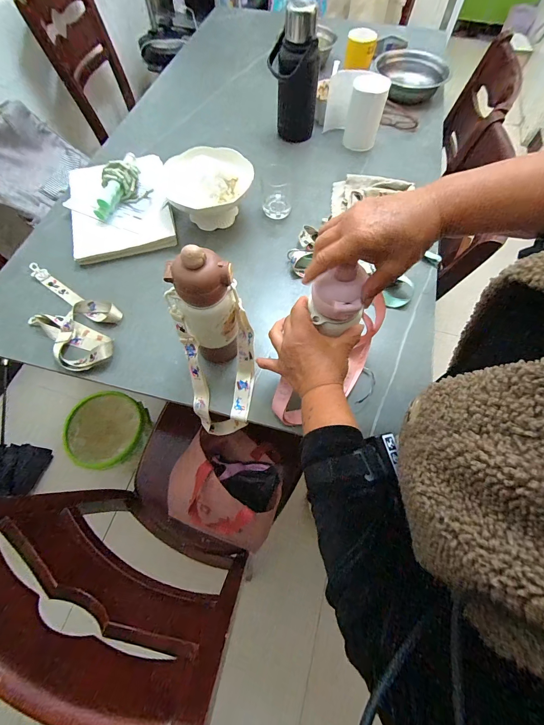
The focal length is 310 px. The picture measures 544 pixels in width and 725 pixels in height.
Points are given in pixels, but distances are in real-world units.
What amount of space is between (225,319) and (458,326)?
129.0 centimetres

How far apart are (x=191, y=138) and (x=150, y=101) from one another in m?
0.19

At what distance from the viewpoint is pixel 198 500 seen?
610 mm

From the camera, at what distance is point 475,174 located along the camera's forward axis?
0.923 ft

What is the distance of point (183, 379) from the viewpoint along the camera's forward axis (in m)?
0.54

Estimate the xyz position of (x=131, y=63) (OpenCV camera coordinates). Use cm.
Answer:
(-59.7, -126.8, 129.8)

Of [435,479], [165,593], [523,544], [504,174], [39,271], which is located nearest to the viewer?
[523,544]

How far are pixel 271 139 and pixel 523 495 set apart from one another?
949mm

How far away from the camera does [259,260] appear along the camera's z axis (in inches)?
26.22

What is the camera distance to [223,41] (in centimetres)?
100.1

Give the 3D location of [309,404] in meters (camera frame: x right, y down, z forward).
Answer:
(0.044, 0.049, 0.358)

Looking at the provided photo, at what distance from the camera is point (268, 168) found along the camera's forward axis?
755mm

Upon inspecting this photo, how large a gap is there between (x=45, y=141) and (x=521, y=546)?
1434 millimetres

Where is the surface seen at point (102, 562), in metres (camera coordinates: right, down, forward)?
(-0.280, 0.330, 0.505)

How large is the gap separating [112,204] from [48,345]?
1.044 ft

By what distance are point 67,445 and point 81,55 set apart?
1352 mm

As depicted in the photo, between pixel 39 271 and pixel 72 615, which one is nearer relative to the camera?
pixel 72 615

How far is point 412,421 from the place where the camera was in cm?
24.2

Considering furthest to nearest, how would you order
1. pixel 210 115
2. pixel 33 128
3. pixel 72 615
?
pixel 33 128 → pixel 210 115 → pixel 72 615

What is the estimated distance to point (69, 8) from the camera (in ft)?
3.33

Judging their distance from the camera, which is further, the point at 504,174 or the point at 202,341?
the point at 202,341

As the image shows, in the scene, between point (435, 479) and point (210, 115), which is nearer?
point (435, 479)

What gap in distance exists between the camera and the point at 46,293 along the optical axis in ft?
2.02
